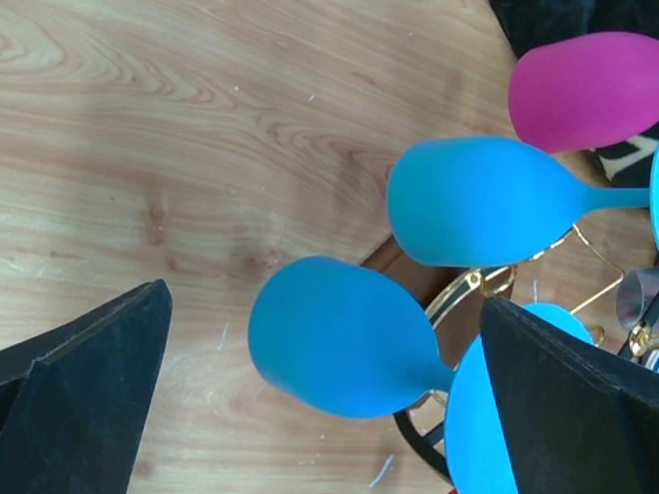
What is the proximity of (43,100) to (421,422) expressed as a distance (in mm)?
403

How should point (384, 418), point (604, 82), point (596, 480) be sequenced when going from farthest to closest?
point (384, 418), point (604, 82), point (596, 480)

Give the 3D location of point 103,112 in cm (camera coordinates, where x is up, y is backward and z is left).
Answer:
(9.0, -35.5, 15.1)

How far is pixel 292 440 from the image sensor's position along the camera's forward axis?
434 mm

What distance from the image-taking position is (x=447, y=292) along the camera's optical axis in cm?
47.5

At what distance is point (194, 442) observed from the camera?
1.290ft

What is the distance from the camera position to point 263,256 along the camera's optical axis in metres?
0.42

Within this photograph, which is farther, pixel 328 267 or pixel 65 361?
pixel 328 267

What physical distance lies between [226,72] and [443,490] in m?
0.42

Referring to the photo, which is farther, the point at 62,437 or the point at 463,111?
the point at 463,111

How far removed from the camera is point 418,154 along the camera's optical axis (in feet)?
1.13

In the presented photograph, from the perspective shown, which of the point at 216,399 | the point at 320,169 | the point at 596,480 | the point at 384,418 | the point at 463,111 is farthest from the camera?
the point at 463,111

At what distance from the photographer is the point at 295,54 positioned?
429 millimetres

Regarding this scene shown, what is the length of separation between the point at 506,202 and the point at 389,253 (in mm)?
187

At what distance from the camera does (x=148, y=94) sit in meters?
0.37

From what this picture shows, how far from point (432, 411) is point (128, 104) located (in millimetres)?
372

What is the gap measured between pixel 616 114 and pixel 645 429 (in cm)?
32.8

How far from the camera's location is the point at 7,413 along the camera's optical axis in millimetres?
75

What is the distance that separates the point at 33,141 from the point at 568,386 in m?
0.34

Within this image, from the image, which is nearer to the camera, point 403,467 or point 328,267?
point 328,267

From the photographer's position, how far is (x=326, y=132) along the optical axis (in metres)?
0.45

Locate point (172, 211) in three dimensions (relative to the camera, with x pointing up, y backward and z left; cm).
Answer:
(2.6, -38.1, 11.1)

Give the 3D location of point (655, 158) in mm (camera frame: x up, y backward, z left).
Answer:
(35, -209, -127)
